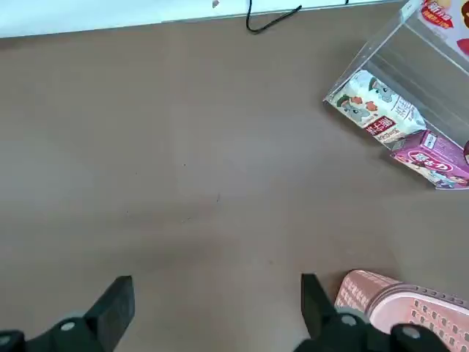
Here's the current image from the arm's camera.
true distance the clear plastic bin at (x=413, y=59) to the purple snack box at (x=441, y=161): 186 millimetres
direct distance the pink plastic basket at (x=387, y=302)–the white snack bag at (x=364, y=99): 343 millimetres
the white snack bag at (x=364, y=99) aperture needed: 86 millimetres
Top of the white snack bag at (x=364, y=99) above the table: 118 millimetres
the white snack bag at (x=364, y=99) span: 151 millimetres
